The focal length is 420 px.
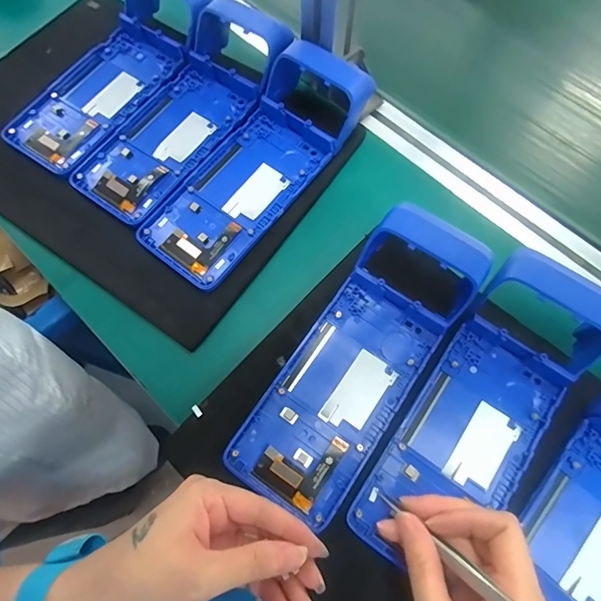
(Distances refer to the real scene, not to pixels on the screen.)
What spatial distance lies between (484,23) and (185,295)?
552 mm

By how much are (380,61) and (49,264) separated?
452 mm

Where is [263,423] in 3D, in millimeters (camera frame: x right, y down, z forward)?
(-25, 84, 287)

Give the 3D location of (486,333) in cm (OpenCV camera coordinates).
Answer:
(13.4, 2.4, 30.5)

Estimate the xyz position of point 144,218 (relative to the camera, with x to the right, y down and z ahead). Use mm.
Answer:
(-126, -66, 340)

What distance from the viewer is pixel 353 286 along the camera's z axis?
31.8 centimetres

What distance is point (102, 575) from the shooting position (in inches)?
8.29

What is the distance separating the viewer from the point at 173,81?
395mm

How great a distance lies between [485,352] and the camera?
30.3cm

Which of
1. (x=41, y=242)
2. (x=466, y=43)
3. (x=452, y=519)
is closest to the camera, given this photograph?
(x=452, y=519)

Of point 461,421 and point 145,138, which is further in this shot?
point 145,138

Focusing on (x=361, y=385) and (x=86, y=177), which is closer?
(x=361, y=385)

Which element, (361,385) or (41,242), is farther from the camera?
(41,242)

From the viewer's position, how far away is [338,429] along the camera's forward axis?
0.286m

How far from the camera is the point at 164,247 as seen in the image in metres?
0.336

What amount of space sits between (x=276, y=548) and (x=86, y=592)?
0.097m

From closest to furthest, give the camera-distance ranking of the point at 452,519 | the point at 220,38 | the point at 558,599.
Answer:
the point at 452,519 < the point at 558,599 < the point at 220,38

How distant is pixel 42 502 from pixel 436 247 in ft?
1.469

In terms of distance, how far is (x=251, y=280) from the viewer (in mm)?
340

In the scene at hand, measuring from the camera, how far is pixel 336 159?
14.60 inches

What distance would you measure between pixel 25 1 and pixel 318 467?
59.0 centimetres

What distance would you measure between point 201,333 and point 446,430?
189 millimetres

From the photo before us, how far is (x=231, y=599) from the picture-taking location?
1.221 feet
